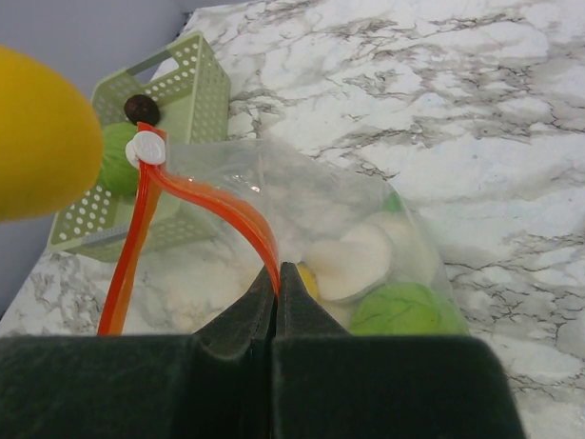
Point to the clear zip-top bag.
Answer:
(303, 196)

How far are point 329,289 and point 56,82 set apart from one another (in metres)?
0.196

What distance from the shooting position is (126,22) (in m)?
0.689

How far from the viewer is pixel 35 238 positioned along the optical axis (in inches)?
25.25

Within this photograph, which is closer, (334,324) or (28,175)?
(334,324)

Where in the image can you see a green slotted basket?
(194, 83)

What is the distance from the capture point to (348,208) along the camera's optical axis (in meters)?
0.393

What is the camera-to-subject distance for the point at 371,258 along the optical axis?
27.0 centimetres

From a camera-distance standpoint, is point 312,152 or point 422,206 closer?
point 422,206

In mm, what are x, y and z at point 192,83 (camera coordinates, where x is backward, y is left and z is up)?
(-578, 154, 210)

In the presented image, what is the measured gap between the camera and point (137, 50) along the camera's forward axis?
0.716 m

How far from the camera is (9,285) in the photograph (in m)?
0.625

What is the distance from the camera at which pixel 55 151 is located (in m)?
0.138

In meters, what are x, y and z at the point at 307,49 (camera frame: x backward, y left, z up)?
(-0.529, -0.022, 0.241)

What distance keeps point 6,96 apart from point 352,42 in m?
0.454

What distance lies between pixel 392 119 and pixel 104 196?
41.2 cm

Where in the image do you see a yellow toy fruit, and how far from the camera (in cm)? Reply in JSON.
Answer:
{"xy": [37, 135], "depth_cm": 13.2}

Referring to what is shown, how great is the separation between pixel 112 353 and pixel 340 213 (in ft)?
1.205

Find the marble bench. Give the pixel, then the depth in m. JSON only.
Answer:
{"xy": [446, 107], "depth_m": 0.389}

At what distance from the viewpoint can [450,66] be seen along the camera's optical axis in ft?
1.344

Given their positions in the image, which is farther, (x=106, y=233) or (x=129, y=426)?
(x=106, y=233)
